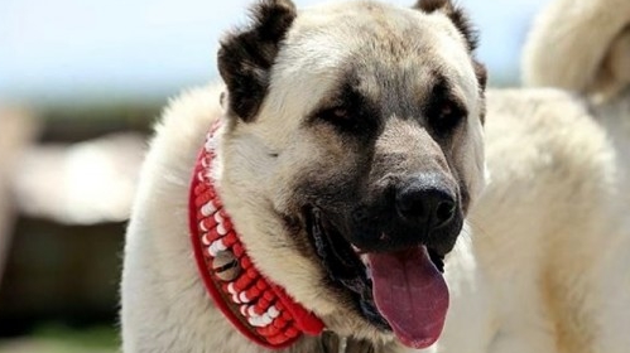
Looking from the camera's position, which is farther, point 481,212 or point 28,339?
point 28,339

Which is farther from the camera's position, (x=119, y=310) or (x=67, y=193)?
(x=67, y=193)

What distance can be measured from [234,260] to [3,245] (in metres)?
7.49

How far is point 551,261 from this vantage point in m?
4.25

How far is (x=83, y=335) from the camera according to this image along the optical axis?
1032cm

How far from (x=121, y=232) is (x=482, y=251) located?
6910 mm

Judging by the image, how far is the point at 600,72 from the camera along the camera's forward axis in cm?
468

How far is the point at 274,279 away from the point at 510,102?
51.5 inches

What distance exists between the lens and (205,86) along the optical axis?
3833mm

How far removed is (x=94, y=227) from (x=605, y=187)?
675 cm

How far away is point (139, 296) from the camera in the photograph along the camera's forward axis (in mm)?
3375

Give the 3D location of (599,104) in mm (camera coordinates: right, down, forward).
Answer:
(824, -211, 4597)

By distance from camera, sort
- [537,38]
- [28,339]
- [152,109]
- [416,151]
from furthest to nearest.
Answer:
[152,109]
[28,339]
[537,38]
[416,151]

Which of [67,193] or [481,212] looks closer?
[481,212]

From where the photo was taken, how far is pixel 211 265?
332 cm

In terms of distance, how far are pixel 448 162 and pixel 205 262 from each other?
0.55 meters

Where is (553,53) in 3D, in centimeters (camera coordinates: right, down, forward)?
(70, -36, 466)

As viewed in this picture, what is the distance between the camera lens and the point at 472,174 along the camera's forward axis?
3.40 metres

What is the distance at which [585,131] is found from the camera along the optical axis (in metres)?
4.38

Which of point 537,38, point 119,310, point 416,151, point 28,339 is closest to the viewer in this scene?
point 416,151

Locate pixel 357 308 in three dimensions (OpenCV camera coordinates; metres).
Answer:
(0.09, 0.27, 3.23)

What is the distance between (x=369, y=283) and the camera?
3169 mm

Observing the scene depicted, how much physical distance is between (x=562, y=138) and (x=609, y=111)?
29 centimetres
